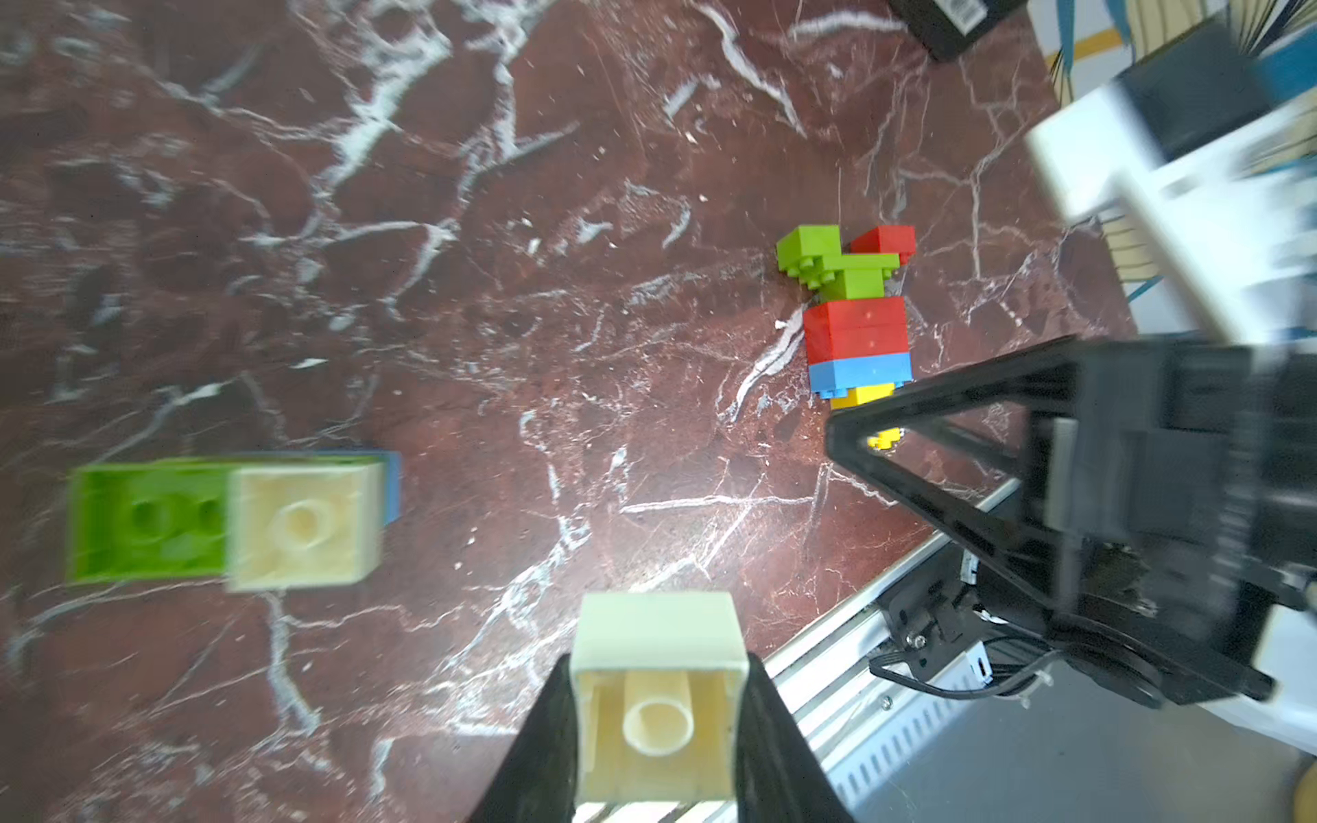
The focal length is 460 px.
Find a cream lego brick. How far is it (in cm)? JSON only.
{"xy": [660, 664], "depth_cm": 8.0}
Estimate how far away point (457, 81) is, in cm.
28.6
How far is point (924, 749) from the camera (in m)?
0.36
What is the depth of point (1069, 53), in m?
0.43
